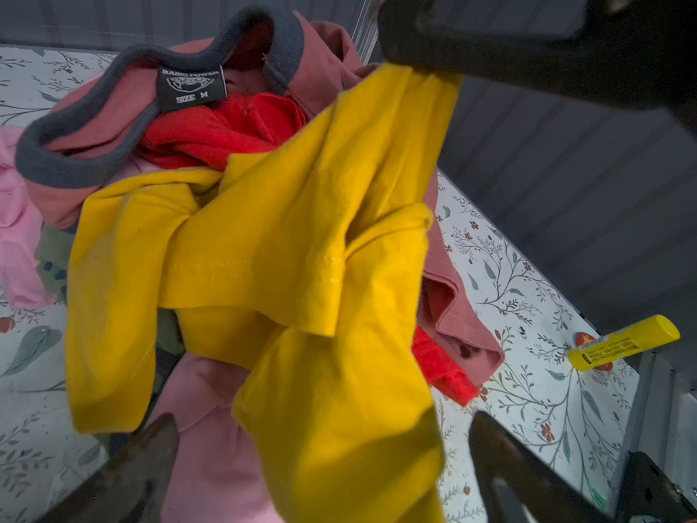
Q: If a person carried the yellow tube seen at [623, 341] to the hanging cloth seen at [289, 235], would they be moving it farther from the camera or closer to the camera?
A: closer
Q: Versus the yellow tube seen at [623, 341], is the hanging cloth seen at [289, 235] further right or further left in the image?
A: left
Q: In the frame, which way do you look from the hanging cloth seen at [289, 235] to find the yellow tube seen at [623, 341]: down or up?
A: down
